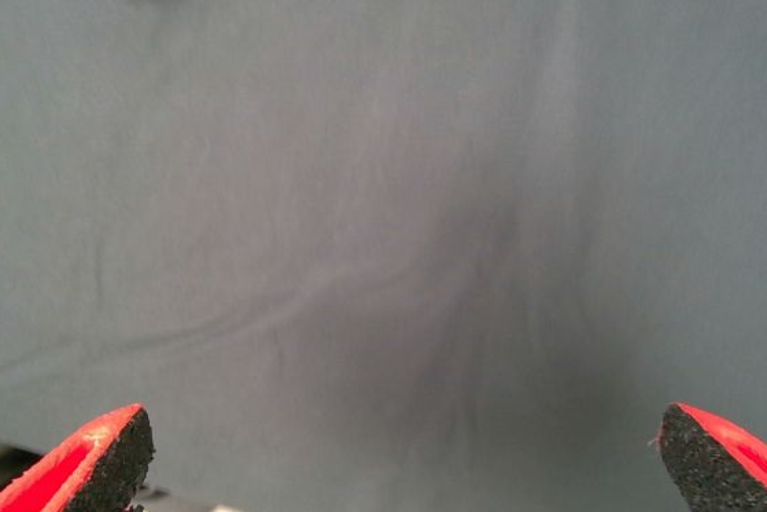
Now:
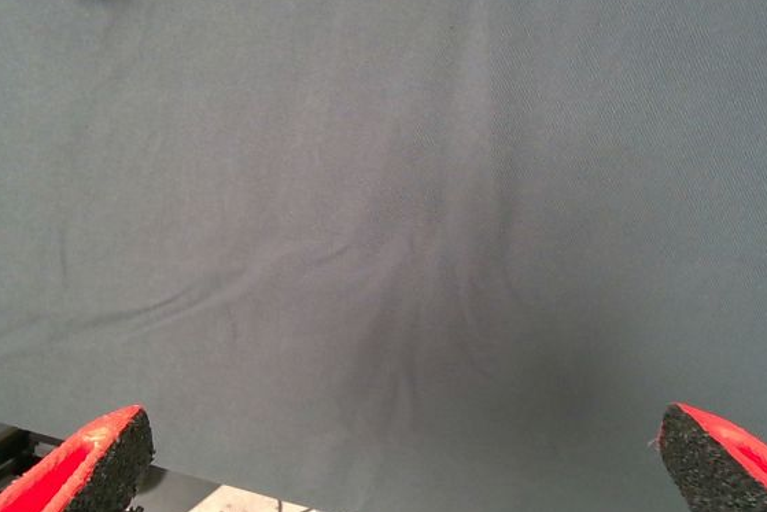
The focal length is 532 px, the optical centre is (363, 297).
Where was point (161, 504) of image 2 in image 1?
[174, 510]
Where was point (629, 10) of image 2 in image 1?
[736, 14]
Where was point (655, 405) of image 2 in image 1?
hidden
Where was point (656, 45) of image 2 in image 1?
[765, 54]
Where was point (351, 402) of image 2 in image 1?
[404, 437]
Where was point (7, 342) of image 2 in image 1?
[36, 365]
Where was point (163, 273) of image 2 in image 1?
[206, 295]
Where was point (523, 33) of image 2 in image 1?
[615, 40]
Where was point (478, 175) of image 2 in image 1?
[556, 195]
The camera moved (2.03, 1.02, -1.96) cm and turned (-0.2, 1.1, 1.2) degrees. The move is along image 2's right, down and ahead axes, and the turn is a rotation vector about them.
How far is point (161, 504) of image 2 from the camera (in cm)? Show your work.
In image 1: (174, 510)
Lens distortion: small
Without the rotation = (174, 510) rotated by (0.2, -1.1, -1.2) degrees = (167, 513)
Disparity in y = 513 - 504 = 9 px, too small to triangulate
Depth ≈ 92.0 cm
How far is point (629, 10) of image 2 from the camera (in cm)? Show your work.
In image 1: (736, 14)
Lens distortion: small
Without the rotation = (736, 14) rotated by (0.2, -1.1, -1.2) degrees = (716, 8)
Disparity in x = 716 - 629 = 87 px
Pixels from centre = 716 - 363 = 353 px
Depth = (focal length × move right - pixels from centre × move ahead) / disparity = (532 × 2.03 - 353 × (-1.96)) / 87 = (1079.96 - (-691.88)) / 87 = 1771.84 / 87 = 20.4 cm
